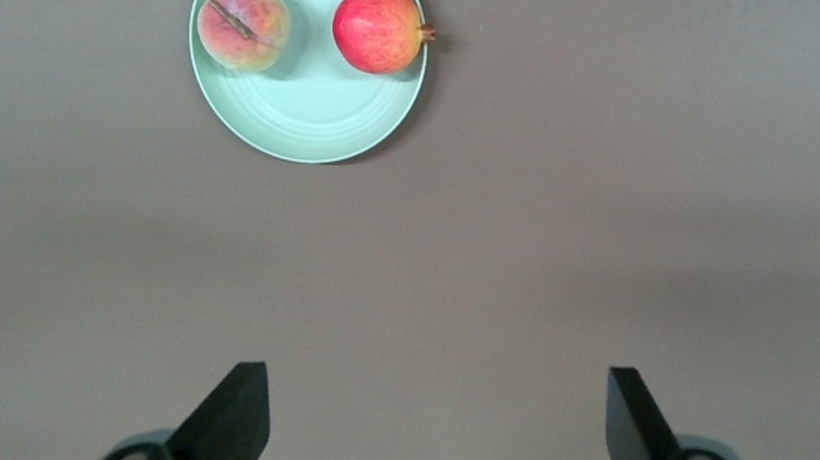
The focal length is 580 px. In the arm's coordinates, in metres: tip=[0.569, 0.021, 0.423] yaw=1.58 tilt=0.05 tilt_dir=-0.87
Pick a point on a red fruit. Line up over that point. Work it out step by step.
Red fruit: at (379, 32)
Going straight down, the gripper lands at: (481, 165)
Error right in the picture ≈ -0.083 m
Error up in the picture ≈ 0.127 m
Picture right, in the arm's axes = (cos(yaw), sin(yaw)) = (cos(1.58), sin(1.58)) = (-0.009, 1.000)
Picture up, in the arm's axes = (-sin(yaw), cos(yaw)) = (-1.000, -0.009)
Move = error right × picture right + error up × picture up = -0.083 × (-0.009, 1.000) + 0.127 × (-1.000, -0.009) = (-0.126, -0.084) m
New position = tip + move = (0.569, 0.021) + (-0.126, -0.084) = (0.443, -0.063) m
Length of the move = √((-0.126)² + (-0.084)²) = 0.151 m
Lined up to begin with (within 0.02 m)? 0.151 ≥ 0.02, so no
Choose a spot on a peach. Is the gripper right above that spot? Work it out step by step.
Peach: at (243, 20)
Going straight down, the gripper lands at: (481, 165)
Error right in the picture ≈ -0.206 m
Error up in the picture ≈ 0.141 m
Picture right, in the arm's axes = (cos(yaw), sin(yaw)) = (cos(1.58), sin(1.58)) = (-0.009, 1.000)
Picture up, in the arm's axes = (-sin(yaw), cos(yaw)) = (-1.000, -0.009)
Move = error right × picture right + error up × picture up = -0.206 × (-0.009, 1.000) + 0.141 × (-1.000, -0.009) = (-0.139, -0.207) m
New position = tip + move = (0.569, 0.021) + (-0.139, -0.207) = (0.430, -0.186) m
Length of the move = √((-0.139)² + (-0.207)²) = 0.249 m
Lined up (within 0.02 m)? 0.249 ≥ 0.02, so no
